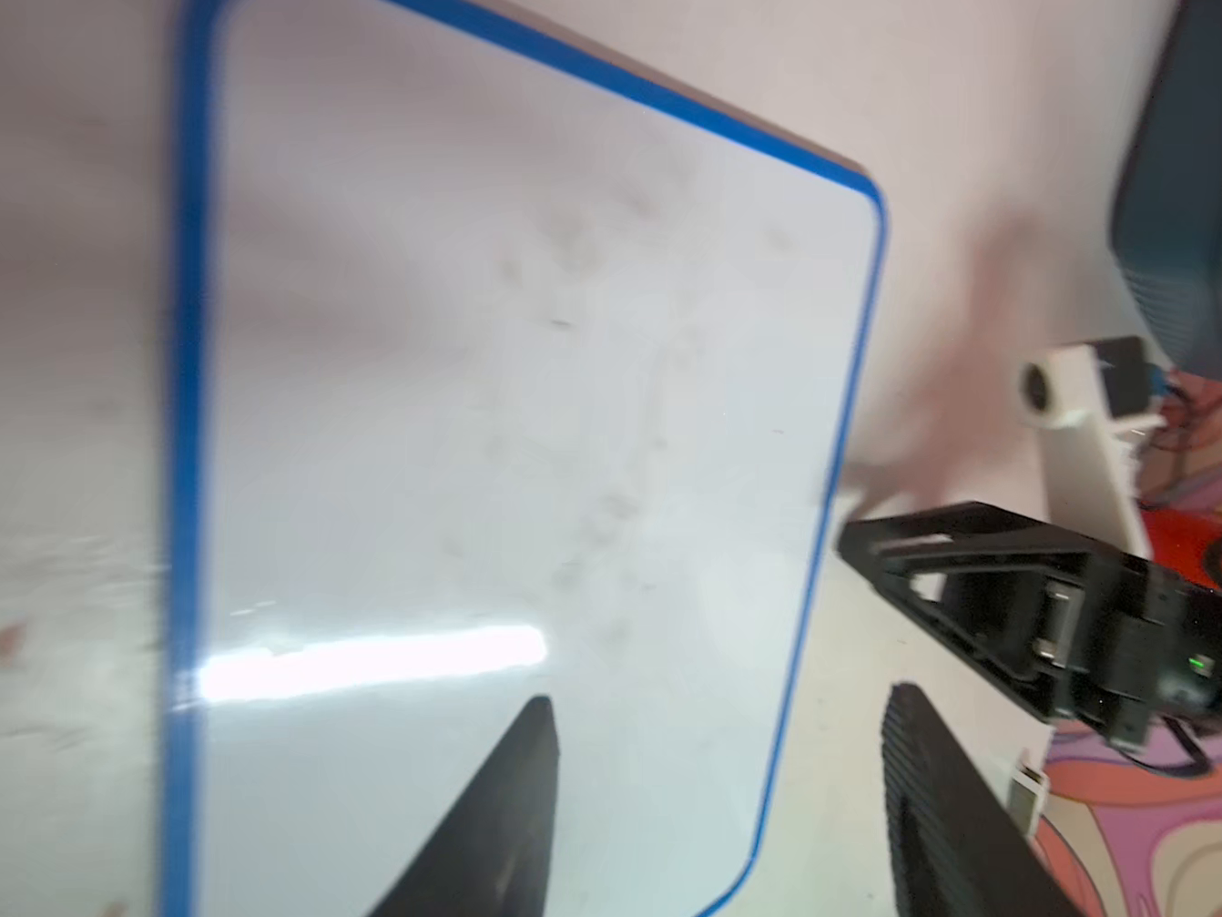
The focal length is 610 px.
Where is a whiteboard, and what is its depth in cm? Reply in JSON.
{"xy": [524, 298], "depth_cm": 15.3}
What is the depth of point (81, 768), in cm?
11.6
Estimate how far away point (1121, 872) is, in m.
0.651
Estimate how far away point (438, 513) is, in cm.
15.1
